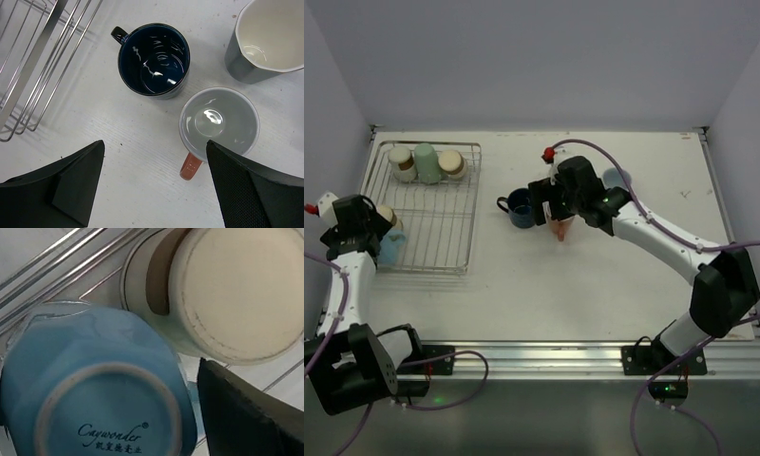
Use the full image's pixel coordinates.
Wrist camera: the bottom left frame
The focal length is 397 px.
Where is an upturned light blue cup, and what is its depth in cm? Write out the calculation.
Position in the image: (100, 428)
Opposite edges: (0, 403), (193, 418)
Size in the image = sqrt((193 - 0)**2 + (418 - 403)**2) = 194 px
Real size ~ 6.2 cm
Depth = focal length * real size / size in the image = 397 * 6.2 / 194 = 12.7 cm
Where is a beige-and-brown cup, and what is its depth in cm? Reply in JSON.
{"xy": [242, 285], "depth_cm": 15.3}
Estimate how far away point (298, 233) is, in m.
0.156
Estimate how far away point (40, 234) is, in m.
0.251
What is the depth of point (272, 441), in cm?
7.5
